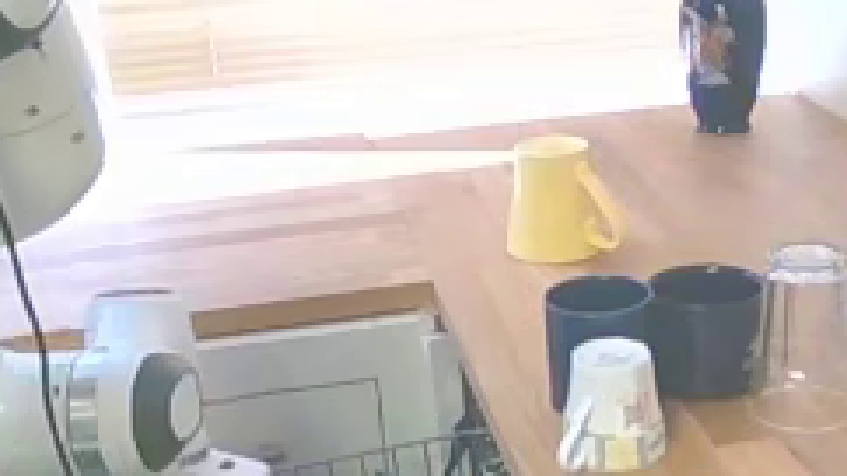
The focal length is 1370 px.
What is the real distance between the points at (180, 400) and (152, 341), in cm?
5.3
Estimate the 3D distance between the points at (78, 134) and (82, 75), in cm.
3.6
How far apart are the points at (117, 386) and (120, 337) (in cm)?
5.5
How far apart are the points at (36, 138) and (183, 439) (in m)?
0.268
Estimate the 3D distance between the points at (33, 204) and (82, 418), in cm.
18.0
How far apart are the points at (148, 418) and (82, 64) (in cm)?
26.2
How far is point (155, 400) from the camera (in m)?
0.967
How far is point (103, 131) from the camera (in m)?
0.857
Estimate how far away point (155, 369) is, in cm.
97.7
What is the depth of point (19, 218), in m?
0.845
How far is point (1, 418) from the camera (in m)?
0.956
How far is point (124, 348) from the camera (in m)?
0.988
